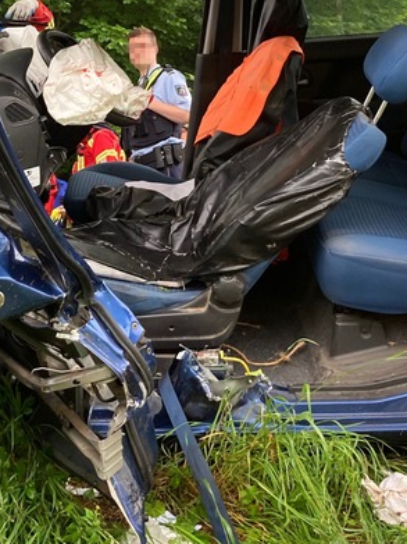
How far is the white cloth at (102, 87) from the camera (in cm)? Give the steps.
Edges: (41, 94), (151, 95)
Physical size: about 35.6 cm
Size in the image = sqrt((151 - 41)^2 + (95 - 94)^2) = 110 px
Focal length: about 860 px
Distance from the camera = focal length * physical size / size in the image = 860 * 35.6 / 110 = 278.3 cm
